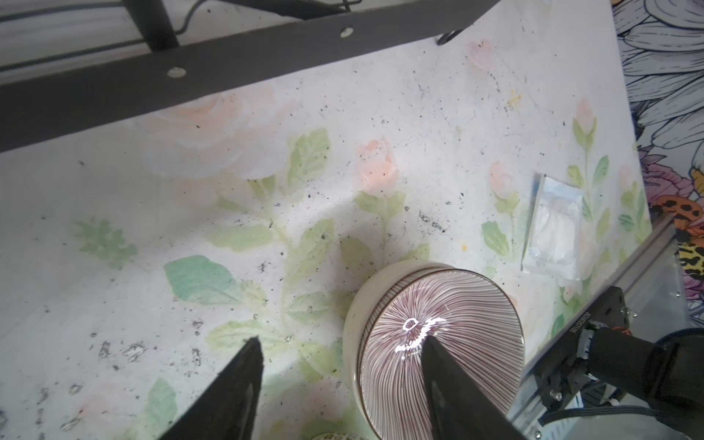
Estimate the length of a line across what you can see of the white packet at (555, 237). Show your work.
Real size ≈ 10.8 cm
Edges: (550, 275), (563, 184)
Size in pixels = sqrt((563 - 550)^2 + (275 - 184)^2) = 92 px
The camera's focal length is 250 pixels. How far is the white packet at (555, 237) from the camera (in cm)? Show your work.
Distance from the camera = focal length * real size / size in pixels = 250 * 10.8 / 92 = 29.3 cm
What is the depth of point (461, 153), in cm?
25.9
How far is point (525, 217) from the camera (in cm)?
29.7
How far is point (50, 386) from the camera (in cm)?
14.7
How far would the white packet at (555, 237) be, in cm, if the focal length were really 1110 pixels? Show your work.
Distance from the camera = focal length * real size / size in pixels = 1110 * 10.8 / 92 = 130.3 cm
